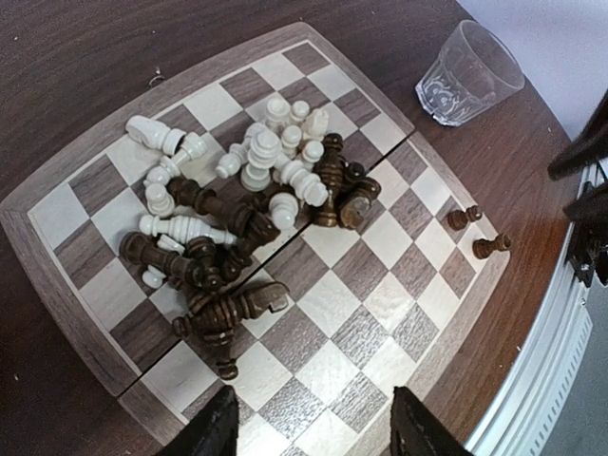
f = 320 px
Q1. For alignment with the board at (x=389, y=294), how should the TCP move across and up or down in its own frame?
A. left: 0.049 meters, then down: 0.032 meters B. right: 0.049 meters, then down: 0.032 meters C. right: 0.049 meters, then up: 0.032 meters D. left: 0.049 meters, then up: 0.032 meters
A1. B

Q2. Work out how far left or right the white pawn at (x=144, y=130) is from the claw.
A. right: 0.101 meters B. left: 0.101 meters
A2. B

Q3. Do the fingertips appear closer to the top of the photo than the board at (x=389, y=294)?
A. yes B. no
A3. B

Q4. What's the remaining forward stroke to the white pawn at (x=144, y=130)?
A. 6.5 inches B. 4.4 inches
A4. B

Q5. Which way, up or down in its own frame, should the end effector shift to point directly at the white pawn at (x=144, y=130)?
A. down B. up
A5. B

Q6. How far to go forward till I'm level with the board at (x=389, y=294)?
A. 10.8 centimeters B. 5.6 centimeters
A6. A

